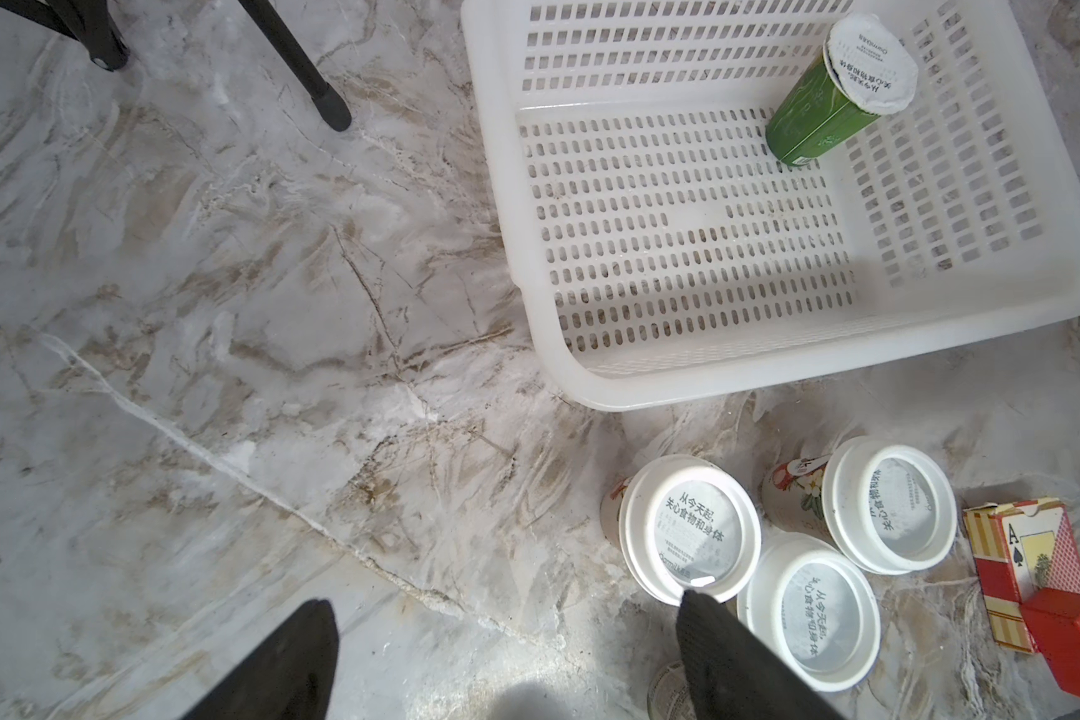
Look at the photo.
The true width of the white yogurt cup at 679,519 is 6.9 centimetres.
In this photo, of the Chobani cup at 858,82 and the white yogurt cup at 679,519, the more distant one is the Chobani cup.
